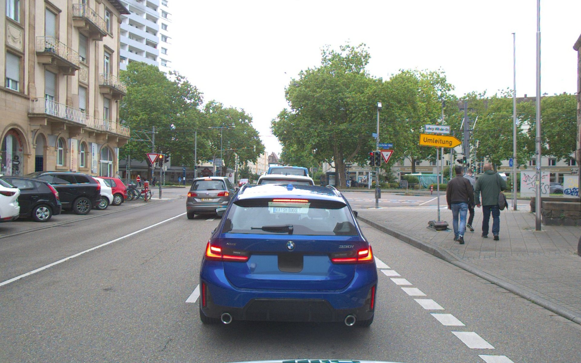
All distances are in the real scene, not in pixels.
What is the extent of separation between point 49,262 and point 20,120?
21170mm

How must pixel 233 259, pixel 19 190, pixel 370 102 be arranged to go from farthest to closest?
pixel 370 102, pixel 19 190, pixel 233 259

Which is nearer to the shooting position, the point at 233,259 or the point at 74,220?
the point at 233,259

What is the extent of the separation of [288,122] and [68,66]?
141 ft

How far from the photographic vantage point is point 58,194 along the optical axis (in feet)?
57.3

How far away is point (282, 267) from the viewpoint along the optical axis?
4285 millimetres

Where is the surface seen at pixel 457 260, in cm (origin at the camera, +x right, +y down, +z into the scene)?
(319, 154, 963)

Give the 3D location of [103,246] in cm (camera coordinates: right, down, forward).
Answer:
(-442, 148, 1125)

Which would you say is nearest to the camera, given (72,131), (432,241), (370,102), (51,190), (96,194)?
(432,241)

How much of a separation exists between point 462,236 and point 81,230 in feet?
36.4

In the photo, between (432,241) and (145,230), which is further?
(145,230)

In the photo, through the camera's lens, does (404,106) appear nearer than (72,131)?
No

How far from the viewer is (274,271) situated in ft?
14.2

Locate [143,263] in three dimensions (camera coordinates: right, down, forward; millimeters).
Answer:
(-2801, 1480, 8996)

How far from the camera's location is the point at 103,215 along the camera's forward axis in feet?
68.9

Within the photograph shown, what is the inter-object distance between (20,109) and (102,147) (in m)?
12.7

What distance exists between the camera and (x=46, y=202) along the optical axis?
17.0 m

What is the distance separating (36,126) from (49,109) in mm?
1162

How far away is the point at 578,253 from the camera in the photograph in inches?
376

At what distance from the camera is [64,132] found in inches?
1274

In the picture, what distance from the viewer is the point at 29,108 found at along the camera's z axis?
27684mm

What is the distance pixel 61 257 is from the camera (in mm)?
9670

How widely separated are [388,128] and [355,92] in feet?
22.8
